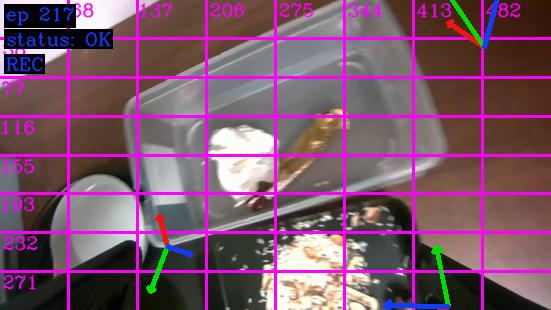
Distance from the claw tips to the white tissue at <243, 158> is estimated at 0.257 m.
